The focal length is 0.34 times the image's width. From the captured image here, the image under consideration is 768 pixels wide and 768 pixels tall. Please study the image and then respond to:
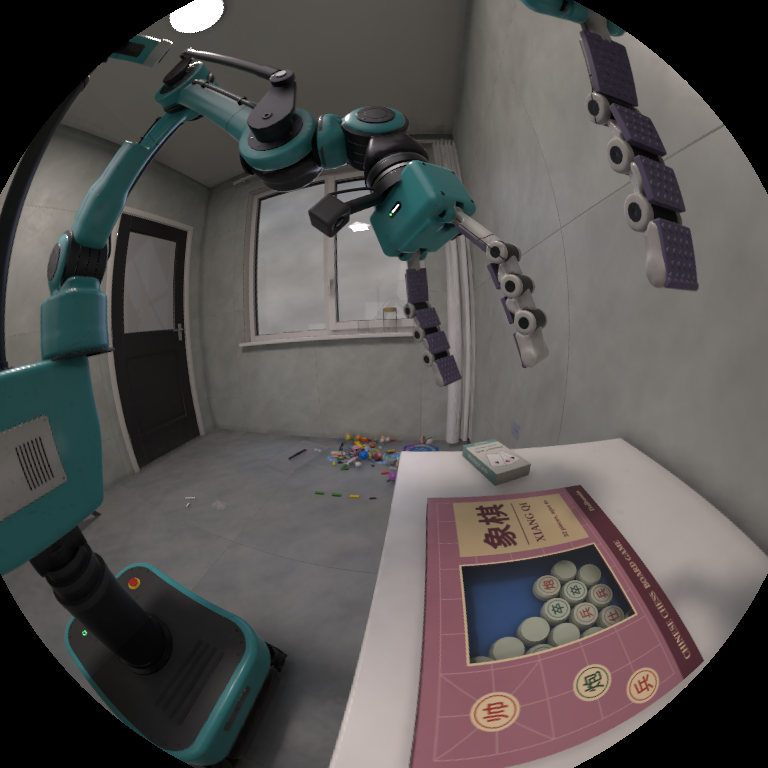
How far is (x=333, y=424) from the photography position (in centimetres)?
204.5

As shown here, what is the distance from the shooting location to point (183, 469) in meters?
1.409

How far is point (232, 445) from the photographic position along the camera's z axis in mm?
1877

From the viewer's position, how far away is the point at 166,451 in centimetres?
159.3

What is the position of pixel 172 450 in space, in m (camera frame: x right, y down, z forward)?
(-1.852, 0.582, 1.674)

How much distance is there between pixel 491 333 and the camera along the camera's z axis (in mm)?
1282

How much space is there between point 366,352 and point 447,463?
1.599 metres

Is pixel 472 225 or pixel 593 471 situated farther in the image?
pixel 593 471

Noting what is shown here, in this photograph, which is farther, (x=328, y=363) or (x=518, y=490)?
(x=328, y=363)

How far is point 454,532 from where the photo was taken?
176 mm

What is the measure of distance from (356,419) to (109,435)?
1967 millimetres

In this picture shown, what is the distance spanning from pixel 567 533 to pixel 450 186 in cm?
28.7

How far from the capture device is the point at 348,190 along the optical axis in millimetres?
172

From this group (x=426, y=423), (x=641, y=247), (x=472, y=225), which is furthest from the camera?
(x=426, y=423)

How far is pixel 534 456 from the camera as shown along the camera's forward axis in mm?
330

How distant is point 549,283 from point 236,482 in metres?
1.827

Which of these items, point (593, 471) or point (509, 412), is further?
point (509, 412)

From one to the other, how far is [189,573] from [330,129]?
132.3 centimetres

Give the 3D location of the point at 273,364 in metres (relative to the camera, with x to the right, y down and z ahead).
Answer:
(-0.921, -0.163, 2.013)

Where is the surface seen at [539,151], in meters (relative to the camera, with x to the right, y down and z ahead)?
(0.451, -0.675, 0.430)

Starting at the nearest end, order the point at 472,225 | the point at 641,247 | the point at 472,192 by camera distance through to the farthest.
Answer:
the point at 472,225
the point at 641,247
the point at 472,192

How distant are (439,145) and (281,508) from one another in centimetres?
270.1

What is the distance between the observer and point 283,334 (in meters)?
2.036
